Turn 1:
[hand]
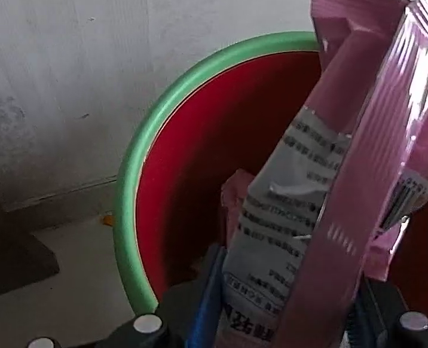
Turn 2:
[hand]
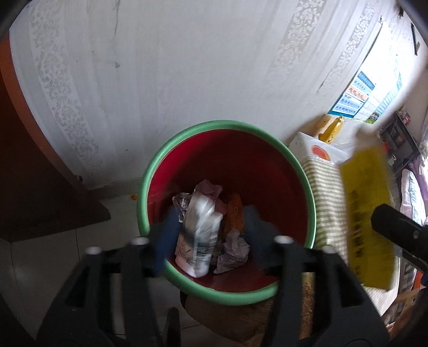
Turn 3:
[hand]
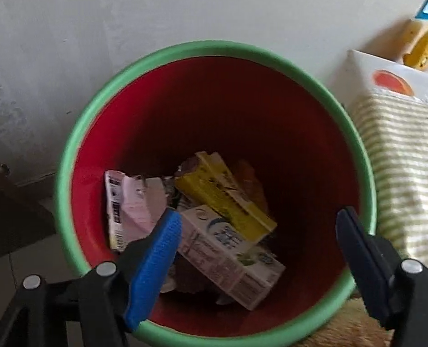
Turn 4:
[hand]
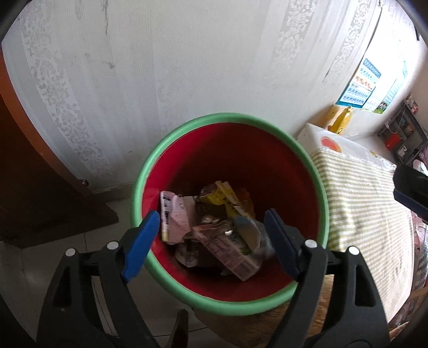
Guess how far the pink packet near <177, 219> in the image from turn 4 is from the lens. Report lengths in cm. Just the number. 23
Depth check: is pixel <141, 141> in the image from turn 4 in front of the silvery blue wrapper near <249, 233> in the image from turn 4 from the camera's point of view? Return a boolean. False
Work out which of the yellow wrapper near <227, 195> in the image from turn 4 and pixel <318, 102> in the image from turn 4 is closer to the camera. yellow wrapper near <227, 195> in the image from turn 4
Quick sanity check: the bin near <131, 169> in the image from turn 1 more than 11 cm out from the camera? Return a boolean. True
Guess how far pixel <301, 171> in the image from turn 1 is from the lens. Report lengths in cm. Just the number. 9
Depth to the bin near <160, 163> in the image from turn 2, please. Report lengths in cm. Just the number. 20
